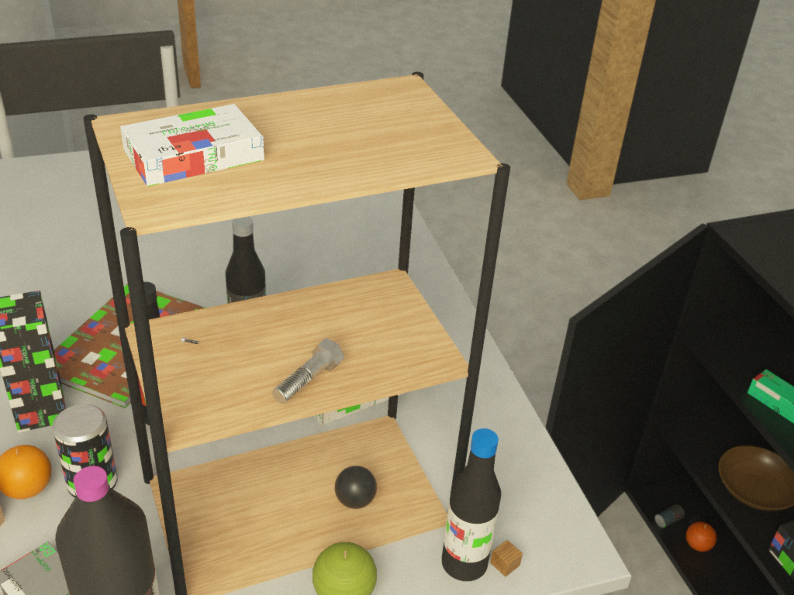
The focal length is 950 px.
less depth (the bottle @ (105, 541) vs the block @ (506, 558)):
The bottle.
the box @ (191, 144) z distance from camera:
0.87 m.
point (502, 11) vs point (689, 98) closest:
Point (689, 98).
